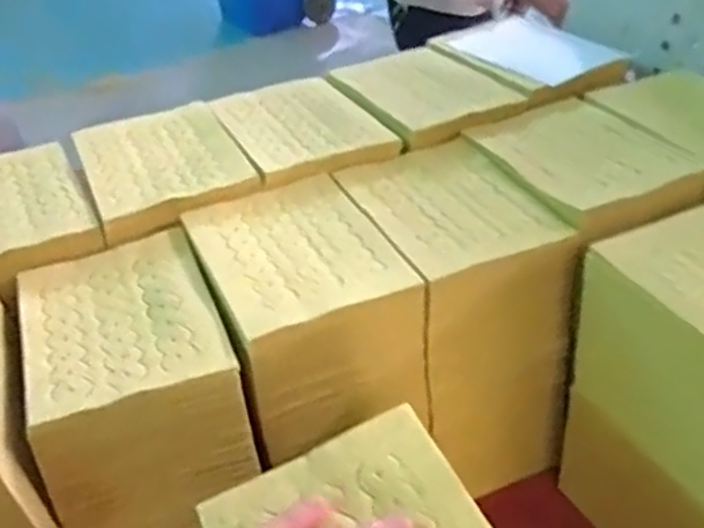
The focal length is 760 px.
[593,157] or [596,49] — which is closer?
[593,157]

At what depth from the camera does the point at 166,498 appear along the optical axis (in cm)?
46.3

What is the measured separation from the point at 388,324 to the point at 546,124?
25.6 centimetres

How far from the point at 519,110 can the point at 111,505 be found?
0.447 metres

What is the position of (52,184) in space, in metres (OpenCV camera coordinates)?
(-0.233, -0.061, 0.607)

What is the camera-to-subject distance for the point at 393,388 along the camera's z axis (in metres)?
0.509

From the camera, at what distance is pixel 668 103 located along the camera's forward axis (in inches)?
25.00

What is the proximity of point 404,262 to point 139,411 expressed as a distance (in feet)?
0.626

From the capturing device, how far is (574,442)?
565 millimetres

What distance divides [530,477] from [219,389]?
296 mm

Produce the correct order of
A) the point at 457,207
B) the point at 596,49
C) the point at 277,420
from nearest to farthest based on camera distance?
the point at 277,420 → the point at 457,207 → the point at 596,49

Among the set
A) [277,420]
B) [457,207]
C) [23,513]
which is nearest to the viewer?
[23,513]

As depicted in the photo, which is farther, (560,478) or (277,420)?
(560,478)

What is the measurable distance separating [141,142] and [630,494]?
1.545ft

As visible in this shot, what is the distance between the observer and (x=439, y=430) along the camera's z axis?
0.548 meters

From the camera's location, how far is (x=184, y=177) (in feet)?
1.942

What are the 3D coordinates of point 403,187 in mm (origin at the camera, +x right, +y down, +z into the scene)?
(39, -57, 582)

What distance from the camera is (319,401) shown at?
19.28 inches

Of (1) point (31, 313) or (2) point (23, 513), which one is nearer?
(2) point (23, 513)

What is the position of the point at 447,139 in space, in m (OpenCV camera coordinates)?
(0.078, -0.100, 0.628)

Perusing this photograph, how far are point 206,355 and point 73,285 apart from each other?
0.443 ft

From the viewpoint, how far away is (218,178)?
1.928 feet

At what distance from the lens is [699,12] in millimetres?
703
